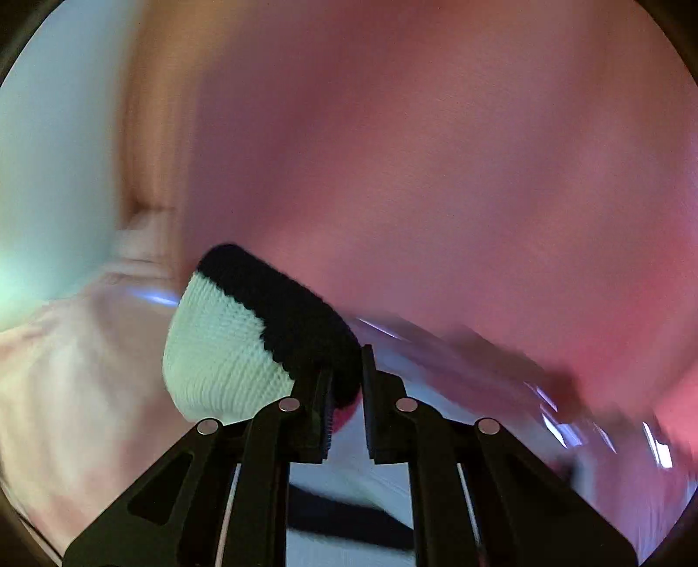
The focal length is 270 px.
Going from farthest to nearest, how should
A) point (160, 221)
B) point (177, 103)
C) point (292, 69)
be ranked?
point (160, 221), point (177, 103), point (292, 69)

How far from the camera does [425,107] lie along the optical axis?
164mm

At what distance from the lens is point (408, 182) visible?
21.0cm

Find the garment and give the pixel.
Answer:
(243, 331)

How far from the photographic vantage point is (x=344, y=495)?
20.5 cm

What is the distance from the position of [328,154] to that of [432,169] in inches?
3.48

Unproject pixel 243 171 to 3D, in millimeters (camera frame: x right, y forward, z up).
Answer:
(-101, 228, 110)

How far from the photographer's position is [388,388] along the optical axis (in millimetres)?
86

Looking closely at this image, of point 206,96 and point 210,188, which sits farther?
point 210,188

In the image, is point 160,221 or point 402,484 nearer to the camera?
point 402,484

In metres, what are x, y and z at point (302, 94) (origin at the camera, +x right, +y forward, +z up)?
(-0.037, 0.177, 0.155)

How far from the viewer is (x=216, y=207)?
25.9cm

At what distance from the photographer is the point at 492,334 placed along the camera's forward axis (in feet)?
1.013

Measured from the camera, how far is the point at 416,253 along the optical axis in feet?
0.832

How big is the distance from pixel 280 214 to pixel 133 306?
24.4 centimetres

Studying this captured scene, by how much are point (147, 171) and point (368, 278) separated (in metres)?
0.324

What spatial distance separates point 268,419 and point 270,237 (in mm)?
235

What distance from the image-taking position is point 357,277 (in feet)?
0.941
